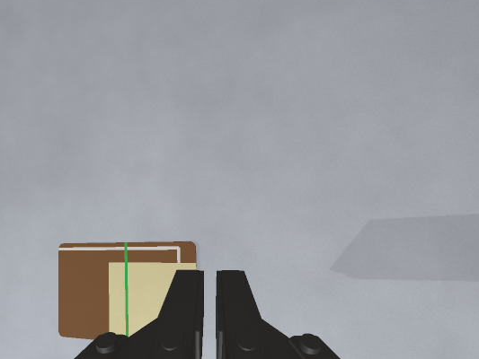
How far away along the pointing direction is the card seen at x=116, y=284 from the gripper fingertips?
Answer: 0.036 metres
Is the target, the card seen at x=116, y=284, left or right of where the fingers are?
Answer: left
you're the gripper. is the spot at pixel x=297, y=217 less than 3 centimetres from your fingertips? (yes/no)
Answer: no
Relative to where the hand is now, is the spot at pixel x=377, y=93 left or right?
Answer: right
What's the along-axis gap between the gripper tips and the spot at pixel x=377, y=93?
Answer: 0.039 metres
